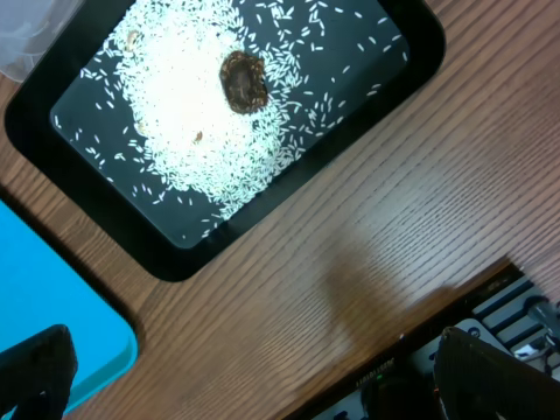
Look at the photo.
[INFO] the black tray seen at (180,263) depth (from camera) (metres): 0.329
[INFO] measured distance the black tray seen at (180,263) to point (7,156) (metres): 0.180
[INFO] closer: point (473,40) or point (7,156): point (473,40)
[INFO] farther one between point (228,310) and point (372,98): point (228,310)
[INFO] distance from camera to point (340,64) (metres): 0.280
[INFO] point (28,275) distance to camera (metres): 0.358
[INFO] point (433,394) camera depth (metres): 0.352
